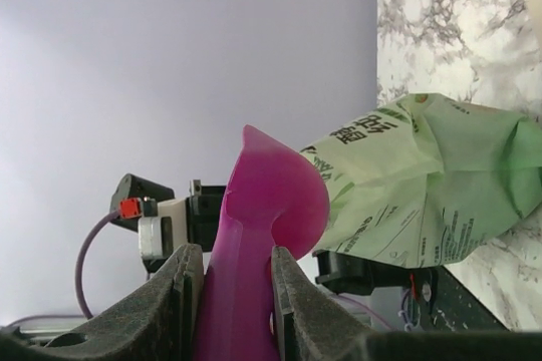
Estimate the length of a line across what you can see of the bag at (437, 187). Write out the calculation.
True size ≈ 15.7 cm
Edge pixels: (424, 94), (449, 262)
Size in pixels = sqrt((449 - 424)^2 + (262 - 94)^2) = 170 px
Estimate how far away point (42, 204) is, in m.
0.997
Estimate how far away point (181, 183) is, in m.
0.972
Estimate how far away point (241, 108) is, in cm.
93.2
